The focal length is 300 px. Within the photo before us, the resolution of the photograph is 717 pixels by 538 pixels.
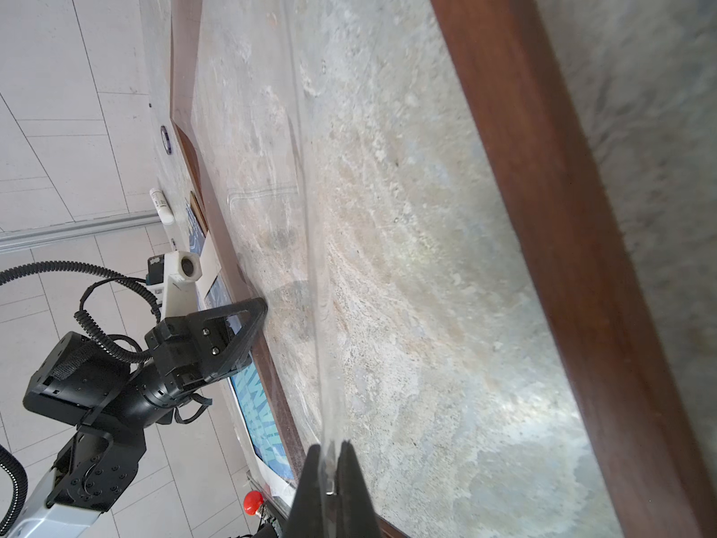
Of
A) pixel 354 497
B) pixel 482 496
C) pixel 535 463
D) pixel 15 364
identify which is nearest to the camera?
pixel 354 497

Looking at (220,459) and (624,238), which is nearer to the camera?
(624,238)

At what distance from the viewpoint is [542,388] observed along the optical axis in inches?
4.10

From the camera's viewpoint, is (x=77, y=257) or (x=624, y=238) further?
(x=77, y=257)

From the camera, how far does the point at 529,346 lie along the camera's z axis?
0.104 m

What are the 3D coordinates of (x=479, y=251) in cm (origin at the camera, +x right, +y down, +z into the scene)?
(4.2, -0.5, 11.0)

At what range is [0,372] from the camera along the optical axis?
2.006 ft

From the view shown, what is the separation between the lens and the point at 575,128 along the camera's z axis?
8.1cm

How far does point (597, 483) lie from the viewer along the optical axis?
9.7 centimetres

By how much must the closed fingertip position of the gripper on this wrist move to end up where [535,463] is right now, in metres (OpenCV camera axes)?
(0.073, 0.010, 0.022)

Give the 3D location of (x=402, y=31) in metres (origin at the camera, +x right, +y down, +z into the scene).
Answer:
(0.015, -0.078, 0.114)

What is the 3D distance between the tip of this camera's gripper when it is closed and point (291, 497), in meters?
0.436

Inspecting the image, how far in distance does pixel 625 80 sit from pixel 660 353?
0.060 metres

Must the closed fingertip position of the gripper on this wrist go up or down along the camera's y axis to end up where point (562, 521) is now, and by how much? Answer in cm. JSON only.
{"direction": "down", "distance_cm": 2.8}

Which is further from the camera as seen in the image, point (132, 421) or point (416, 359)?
point (132, 421)

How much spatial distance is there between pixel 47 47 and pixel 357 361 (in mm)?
601

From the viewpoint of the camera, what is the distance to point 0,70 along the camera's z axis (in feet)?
1.344

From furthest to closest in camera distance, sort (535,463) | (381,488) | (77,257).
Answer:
(77,257) > (381,488) > (535,463)

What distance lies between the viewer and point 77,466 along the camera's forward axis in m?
0.271

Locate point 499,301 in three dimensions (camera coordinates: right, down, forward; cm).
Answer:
(4.9, 1.1, 10.9)

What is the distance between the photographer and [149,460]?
67.6 cm

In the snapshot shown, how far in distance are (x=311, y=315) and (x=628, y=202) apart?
0.187m

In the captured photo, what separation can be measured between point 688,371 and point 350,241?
5.06 inches

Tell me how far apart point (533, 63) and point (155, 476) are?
3.145 feet

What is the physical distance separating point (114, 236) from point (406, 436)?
0.956 m

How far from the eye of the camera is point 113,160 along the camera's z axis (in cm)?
62.8

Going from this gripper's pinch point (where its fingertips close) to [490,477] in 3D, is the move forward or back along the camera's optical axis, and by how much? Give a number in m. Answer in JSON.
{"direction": "forward", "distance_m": 0.039}
